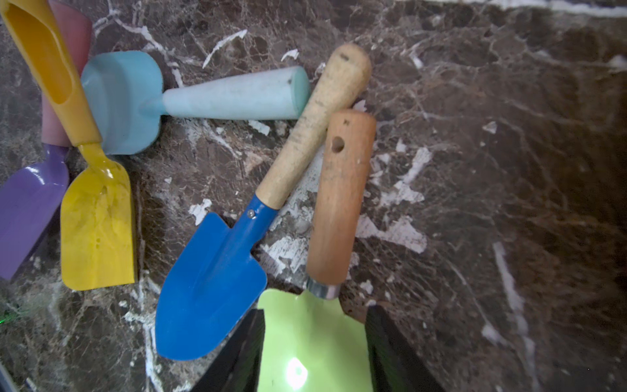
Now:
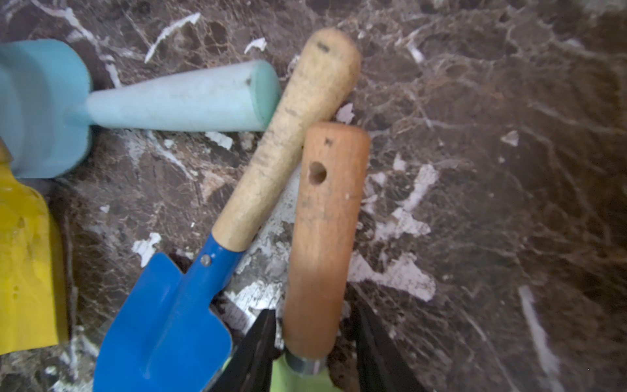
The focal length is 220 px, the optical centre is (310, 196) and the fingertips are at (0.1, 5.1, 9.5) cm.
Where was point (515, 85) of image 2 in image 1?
[495, 86]
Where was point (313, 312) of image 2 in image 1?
[331, 247]
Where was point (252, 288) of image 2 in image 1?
[282, 242]
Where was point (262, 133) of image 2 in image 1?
[295, 121]
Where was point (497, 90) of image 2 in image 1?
[480, 90]
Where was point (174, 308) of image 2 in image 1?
[223, 253]
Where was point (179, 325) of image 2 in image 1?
[226, 266]
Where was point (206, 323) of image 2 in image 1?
[247, 265]
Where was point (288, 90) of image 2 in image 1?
[317, 87]
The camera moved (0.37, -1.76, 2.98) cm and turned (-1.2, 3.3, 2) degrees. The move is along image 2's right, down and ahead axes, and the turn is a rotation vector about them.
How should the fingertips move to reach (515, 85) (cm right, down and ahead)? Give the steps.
Same point in image 1: (495, 86)
Lens distortion: small
Without the rotation = (495, 86) rotated by (1.2, -3.3, -2) degrees = (472, 79)
Disparity in x = 472 - 515 = -43 px
Pixels from centre = 472 - 310 = 162 px
Depth = (focal length × move right - pixels from centre × move ahead) / disparity = (220 × 0.37 - 162 × 2.98) / (-43) = (81.4 - 482.76) / (-43) = -401.36 / (-43) = 9.3 cm
Right of the camera ≈ 8.7 cm
Down from the camera ≈ -4.4 cm
Offset = (right, down, depth) - fingertips = (8.7, -4.4, 9.3) - (0.1, 5.1, 9.5) = (8.6, -9.5, -0.2) cm
If I closed now, would that point be between the fingertips? no
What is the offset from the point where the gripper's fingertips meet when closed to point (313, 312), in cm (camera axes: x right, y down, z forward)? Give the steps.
Same point in image 1: (331, 247)
Lens distortion: small
Without the rotation = (331, 247) rotated by (1.2, -3.3, -2) degrees = (320, 241)
Disparity in y = 241 - 312 = -71 px
Pixels from centre = 241 - 196 = 45 px
Depth = (focal length × move down - pixels from centre × move ahead) / disparity = (220 × (-1.76) - 45 × 2.98) / (-71) = (-387.2 - 134.1) / (-71) = -521.3 / (-71) = 7.3 cm
Right of the camera ≈ 0.1 cm
Down from the camera ≈ 3.6 cm
Offset = (right, down, depth) - fingertips = (0.1, 3.6, 7.3) - (0.1, 5.1, 9.5) = (0.0, -1.5, -2.2) cm
If I closed now, would that point be between the fingertips? no
